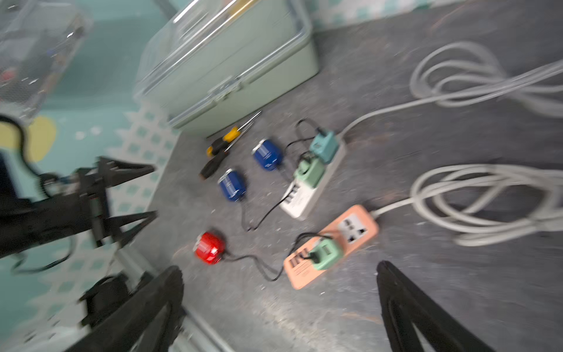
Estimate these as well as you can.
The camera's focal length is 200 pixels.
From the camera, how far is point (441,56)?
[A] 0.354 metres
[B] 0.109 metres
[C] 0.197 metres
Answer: A
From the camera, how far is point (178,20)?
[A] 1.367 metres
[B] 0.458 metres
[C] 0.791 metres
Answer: B
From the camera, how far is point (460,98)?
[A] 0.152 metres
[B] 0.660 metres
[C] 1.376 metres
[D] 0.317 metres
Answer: D
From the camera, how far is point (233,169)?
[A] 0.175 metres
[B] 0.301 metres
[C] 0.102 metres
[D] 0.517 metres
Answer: D
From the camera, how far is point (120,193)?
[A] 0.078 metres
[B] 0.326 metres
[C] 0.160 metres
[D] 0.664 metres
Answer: D
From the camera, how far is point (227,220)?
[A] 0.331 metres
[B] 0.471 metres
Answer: B
